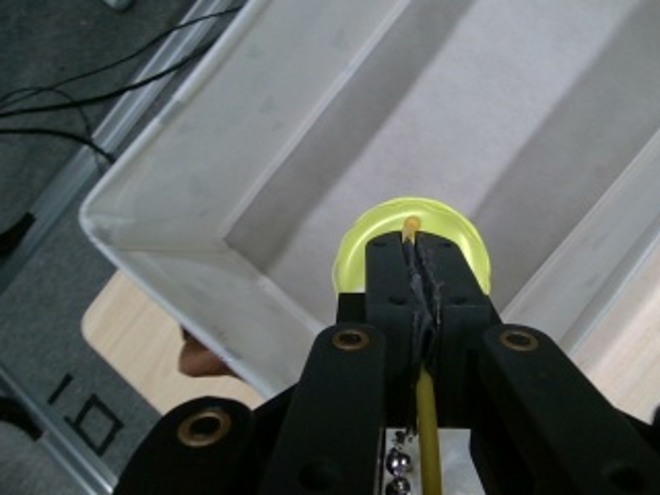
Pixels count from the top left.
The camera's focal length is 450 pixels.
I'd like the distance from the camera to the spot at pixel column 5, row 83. about 1.40 m
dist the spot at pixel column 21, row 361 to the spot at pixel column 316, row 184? about 1.23 m
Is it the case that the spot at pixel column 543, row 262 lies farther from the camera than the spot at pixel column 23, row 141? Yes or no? no
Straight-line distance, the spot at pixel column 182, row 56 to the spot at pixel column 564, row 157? about 1.16 m
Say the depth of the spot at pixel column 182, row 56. about 1.27 m
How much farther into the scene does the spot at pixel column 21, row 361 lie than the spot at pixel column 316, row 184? about 0.84 m
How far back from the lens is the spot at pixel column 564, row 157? about 0.40 m
